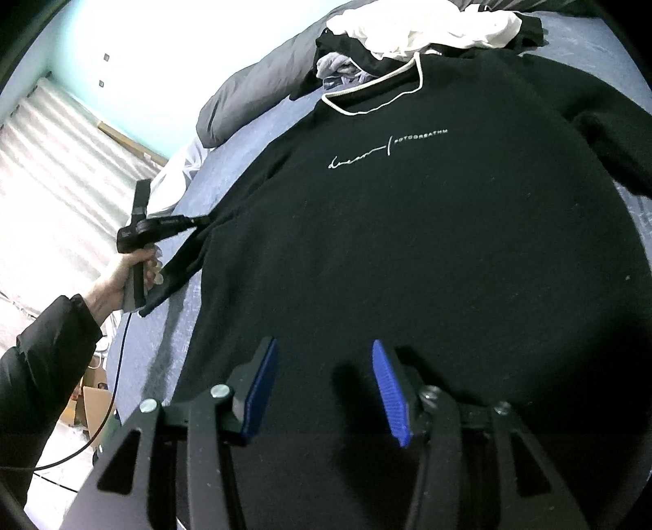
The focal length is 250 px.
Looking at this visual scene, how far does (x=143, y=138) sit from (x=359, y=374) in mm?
2317

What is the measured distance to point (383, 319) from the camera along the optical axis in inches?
5.62

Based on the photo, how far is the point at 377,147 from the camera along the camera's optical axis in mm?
223

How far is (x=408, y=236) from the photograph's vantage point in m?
0.156

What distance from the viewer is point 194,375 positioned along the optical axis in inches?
9.22

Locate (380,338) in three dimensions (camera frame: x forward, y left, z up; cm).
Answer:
(13.9, -3.3, -3.6)

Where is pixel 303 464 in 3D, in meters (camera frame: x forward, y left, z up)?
(0.123, 0.013, -0.117)

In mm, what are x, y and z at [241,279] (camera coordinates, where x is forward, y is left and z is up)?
(256, 88, -3)

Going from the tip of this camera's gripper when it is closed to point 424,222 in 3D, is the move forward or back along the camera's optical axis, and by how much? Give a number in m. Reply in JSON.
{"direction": "forward", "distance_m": 0.022}

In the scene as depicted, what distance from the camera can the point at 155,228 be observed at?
0.315m

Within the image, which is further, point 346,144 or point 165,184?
point 165,184

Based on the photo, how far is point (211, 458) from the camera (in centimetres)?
4.7

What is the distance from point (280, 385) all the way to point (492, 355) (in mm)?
138

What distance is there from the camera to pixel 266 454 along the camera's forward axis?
0.141m

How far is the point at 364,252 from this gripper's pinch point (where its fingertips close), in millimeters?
76

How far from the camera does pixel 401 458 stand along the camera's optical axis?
0.096 m

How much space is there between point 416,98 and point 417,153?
0.123 m

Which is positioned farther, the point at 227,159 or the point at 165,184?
the point at 165,184

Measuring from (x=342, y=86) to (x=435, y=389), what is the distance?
1.988 feet

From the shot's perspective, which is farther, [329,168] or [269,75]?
[269,75]

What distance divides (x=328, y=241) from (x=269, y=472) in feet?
0.607

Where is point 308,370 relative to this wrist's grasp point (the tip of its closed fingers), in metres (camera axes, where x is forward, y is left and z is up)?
(0.030, 0.011, -0.026)

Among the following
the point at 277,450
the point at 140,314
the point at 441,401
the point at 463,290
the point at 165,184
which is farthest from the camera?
the point at 165,184

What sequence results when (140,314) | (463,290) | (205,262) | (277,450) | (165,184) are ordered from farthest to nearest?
(165,184), (140,314), (205,262), (277,450), (463,290)

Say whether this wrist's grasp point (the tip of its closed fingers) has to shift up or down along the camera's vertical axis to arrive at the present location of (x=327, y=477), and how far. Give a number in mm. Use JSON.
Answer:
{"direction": "down", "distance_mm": 80}

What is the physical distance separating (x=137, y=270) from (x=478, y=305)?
16.52 inches

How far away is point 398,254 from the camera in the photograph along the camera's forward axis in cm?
15.5
